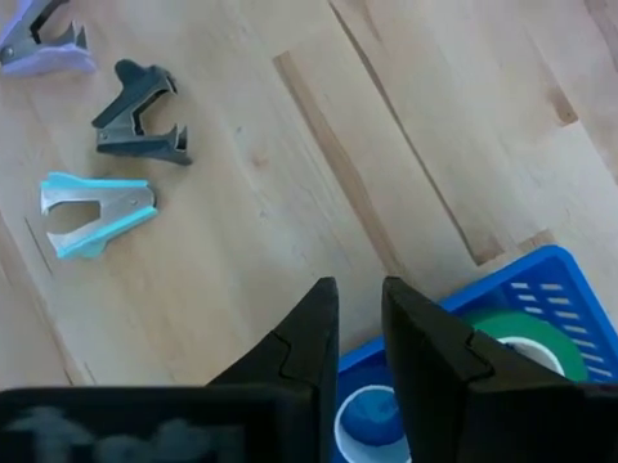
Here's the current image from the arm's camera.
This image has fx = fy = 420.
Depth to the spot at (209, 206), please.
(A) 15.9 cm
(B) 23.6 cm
B

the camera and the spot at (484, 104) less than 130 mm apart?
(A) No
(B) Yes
A

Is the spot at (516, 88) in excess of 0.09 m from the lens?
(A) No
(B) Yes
B

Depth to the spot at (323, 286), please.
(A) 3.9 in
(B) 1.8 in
A

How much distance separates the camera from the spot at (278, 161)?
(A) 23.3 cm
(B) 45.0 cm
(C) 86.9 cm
A

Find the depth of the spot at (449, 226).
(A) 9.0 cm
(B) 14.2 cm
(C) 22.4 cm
C

